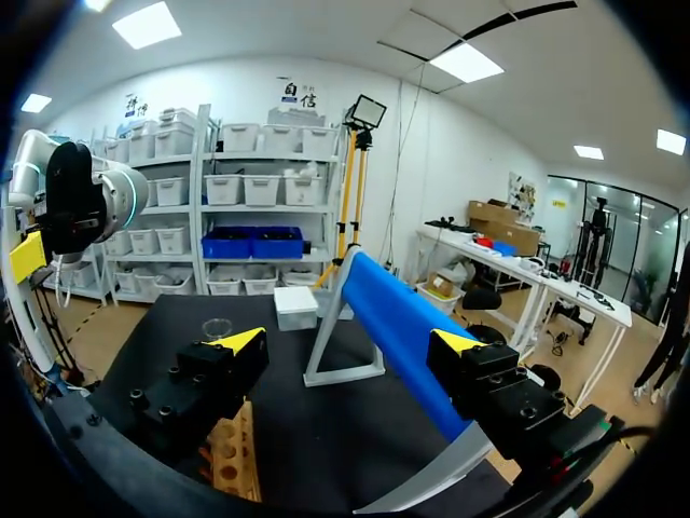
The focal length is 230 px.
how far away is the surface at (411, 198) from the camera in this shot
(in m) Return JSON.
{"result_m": 2.68}
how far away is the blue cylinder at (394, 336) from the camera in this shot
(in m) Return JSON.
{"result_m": 0.20}
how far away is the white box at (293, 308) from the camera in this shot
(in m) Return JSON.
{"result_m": 0.54}
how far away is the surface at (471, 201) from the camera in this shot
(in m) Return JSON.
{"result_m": 2.83}
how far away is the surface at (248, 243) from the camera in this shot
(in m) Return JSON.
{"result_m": 1.65}
